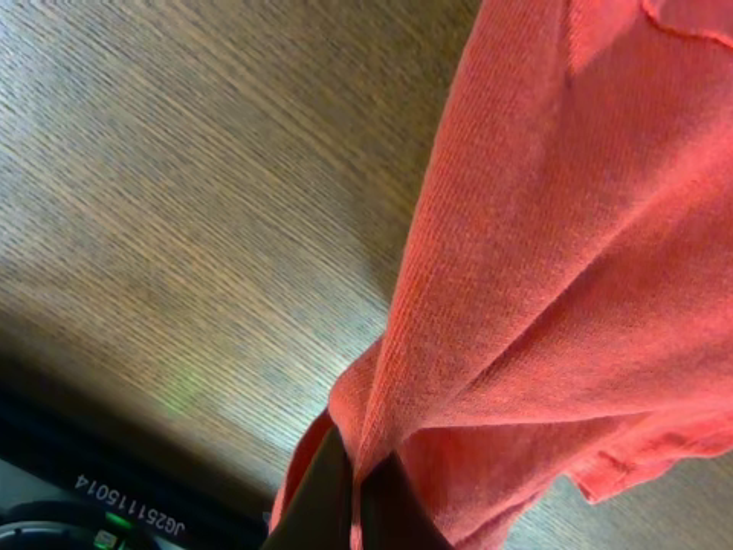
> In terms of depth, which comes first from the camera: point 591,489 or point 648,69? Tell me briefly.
Point 648,69 is closest.
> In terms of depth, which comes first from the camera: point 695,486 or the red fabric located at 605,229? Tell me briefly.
The red fabric located at 605,229 is closest.
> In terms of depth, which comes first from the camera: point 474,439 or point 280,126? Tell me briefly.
Point 280,126 is closest.
